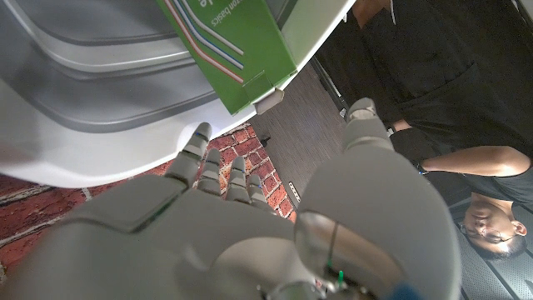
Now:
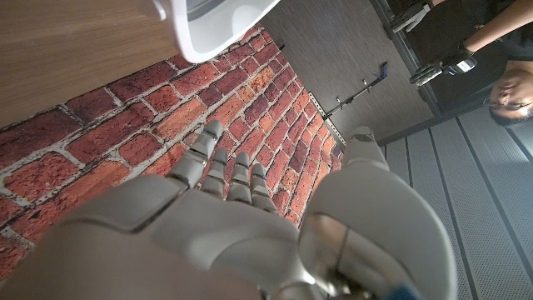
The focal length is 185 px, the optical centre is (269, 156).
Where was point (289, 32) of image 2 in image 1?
[275, 128]
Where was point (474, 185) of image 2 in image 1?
out of view
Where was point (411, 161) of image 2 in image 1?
hidden
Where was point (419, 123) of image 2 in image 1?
hidden
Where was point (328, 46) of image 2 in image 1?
[309, 145]
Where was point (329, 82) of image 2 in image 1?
[309, 175]
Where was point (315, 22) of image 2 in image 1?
[298, 125]
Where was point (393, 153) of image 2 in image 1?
hidden
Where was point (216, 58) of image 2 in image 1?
hidden
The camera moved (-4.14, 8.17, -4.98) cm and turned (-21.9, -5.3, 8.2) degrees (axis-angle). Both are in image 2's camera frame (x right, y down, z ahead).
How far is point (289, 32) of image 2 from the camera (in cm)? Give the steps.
Match in image 1: (275, 128)
Lens distortion: small, but non-square pixels can throw off triangulation
Depth by eye ~ 172.3 cm
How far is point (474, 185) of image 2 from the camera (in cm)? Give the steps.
Match in image 1: out of view, so can't triangulate
Depth by eye ~ 120.7 cm
